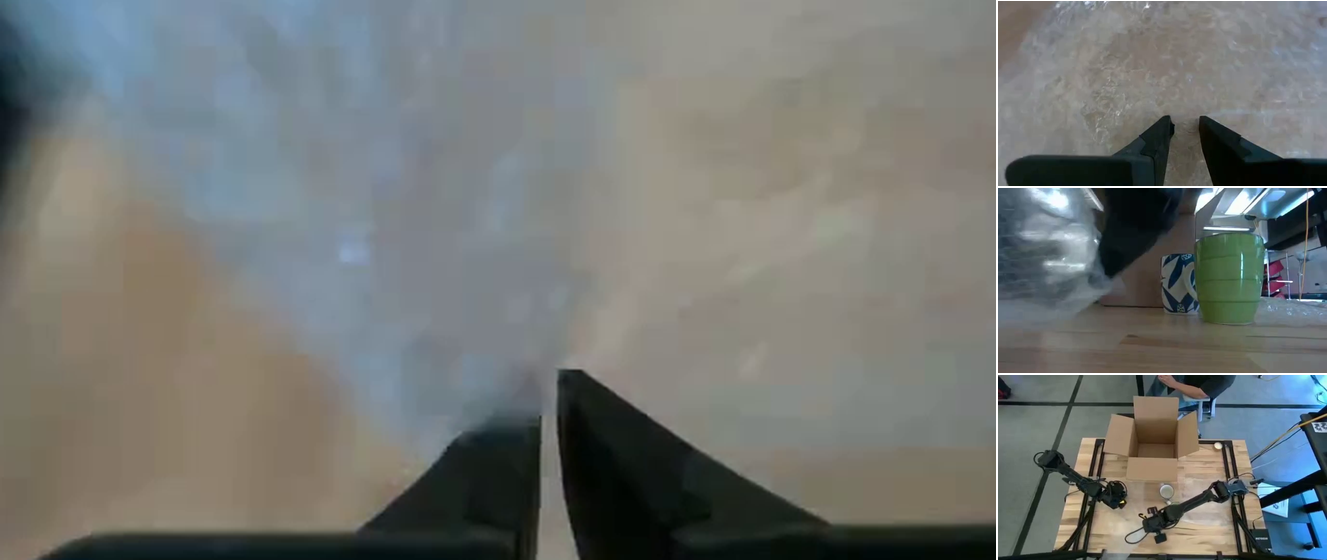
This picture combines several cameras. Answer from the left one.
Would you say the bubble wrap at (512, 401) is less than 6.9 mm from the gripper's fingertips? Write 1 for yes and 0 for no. 0
